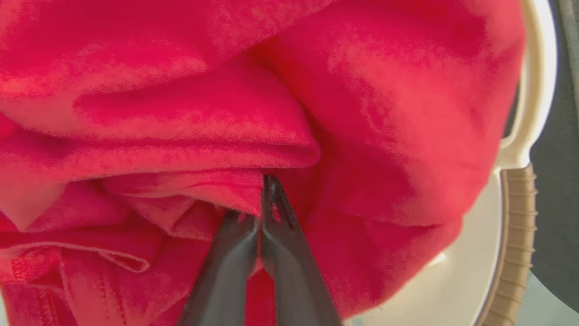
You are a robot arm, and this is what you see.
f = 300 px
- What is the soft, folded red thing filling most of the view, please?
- Red fabric, possibly a garment
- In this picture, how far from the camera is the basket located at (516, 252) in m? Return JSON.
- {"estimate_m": 0.137}
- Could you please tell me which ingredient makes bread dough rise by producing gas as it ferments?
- Yeast
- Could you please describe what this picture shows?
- A dark two-fingered gripper reaches into a heap of soft red fabric lying in or over a cream-coloured plastic container with a tan ribbed grip on its rim.
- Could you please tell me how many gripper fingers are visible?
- There are two gripper fingers visible.
